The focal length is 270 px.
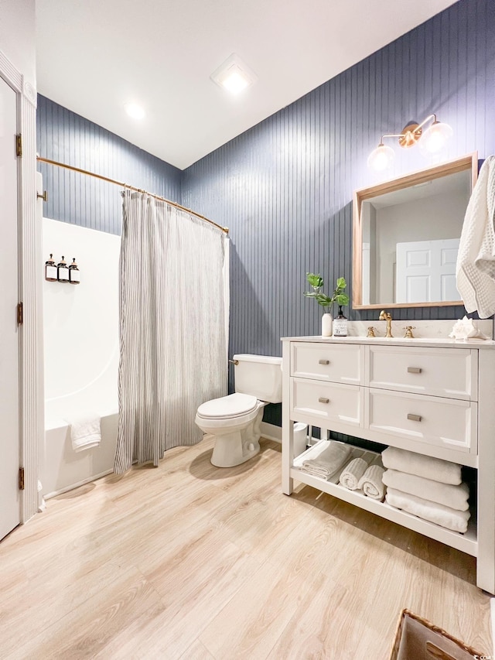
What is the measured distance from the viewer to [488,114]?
1416 mm

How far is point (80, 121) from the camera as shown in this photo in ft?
7.66

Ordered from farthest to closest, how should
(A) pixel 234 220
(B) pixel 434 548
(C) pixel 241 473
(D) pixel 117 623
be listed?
(A) pixel 234 220 > (C) pixel 241 473 > (B) pixel 434 548 > (D) pixel 117 623

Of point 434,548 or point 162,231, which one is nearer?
point 434,548

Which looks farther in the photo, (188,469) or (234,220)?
(234,220)

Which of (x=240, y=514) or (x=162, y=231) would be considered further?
(x=162, y=231)

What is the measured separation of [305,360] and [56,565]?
1.44 m

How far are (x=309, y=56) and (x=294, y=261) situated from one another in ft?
4.36

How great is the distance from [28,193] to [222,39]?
1.54 m

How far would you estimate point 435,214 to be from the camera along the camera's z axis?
5.18 ft

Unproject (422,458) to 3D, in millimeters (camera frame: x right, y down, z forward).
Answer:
(794, 582, 1243)

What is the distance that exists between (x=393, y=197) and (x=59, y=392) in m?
2.85

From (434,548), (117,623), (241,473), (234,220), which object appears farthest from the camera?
(234,220)

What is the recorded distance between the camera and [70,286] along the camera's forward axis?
7.71ft

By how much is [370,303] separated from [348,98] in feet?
4.71

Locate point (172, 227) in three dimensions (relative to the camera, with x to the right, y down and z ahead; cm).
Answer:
(-58, -79, 210)

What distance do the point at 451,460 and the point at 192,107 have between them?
2.93m

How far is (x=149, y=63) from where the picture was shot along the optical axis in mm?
1888

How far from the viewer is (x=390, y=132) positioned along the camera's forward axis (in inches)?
67.8

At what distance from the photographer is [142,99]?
218 centimetres

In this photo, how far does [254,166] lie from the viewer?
244 centimetres

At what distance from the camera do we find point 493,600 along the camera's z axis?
0.97m

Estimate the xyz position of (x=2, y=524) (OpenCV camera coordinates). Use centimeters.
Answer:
(-111, 88, 125)
